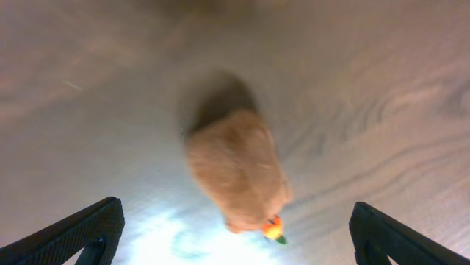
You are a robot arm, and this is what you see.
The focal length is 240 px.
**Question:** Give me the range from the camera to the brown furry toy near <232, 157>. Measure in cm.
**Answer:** 18.1 cm

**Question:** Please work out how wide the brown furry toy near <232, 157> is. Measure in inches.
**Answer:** 2.5 in

